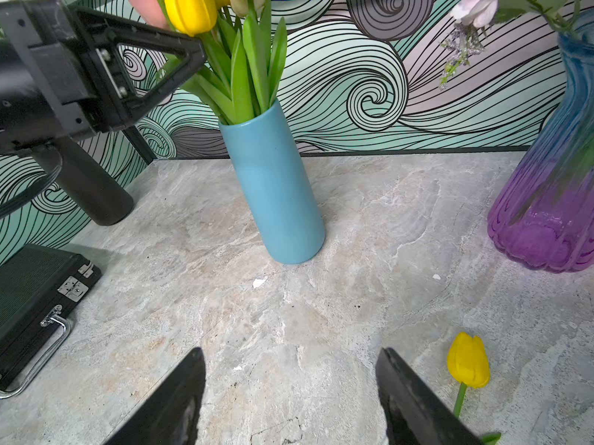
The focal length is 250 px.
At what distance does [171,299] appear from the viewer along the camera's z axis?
1.358ft

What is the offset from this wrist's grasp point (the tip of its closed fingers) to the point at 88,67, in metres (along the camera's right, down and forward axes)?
(-0.128, -0.140, 0.054)

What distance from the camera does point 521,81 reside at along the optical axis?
411 millimetres

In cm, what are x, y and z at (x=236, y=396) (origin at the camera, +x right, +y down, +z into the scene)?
(-7.3, 19.4, 29.6)

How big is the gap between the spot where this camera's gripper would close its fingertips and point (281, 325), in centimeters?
25.8

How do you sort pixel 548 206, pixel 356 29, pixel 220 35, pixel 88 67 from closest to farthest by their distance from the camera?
pixel 88 67 → pixel 220 35 → pixel 548 206 → pixel 356 29

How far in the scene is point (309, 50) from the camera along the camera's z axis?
473 mm

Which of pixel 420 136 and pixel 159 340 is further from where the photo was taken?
pixel 420 136

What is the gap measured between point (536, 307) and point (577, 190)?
5.04 inches

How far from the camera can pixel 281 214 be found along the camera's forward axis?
32.1cm

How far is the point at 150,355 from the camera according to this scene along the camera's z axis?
1.171 ft

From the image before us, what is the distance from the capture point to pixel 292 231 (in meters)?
0.341

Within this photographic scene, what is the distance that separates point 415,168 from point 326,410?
397mm

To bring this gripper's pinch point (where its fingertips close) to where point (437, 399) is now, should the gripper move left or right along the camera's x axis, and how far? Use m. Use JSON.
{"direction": "right", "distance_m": 0.041}

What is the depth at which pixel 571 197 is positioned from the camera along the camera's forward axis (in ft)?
0.804

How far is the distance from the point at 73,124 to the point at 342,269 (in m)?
0.330

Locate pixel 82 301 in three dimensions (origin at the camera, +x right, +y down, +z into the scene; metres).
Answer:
(-0.409, 0.140, 0.459)

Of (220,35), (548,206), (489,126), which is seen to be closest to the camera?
(220,35)

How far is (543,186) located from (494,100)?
25.3 cm

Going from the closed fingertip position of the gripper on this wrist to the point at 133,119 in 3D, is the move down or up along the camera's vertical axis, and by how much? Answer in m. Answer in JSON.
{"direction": "up", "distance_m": 0.119}

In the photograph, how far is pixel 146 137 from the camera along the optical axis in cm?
79.2

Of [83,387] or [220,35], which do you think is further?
[83,387]

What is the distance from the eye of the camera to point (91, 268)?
18.43 inches

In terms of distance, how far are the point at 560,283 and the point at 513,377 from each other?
12.7 cm

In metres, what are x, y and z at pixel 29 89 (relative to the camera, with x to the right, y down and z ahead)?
(-0.161, -0.074, 0.142)

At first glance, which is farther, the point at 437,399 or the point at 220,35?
the point at 220,35

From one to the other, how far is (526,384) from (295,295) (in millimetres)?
254
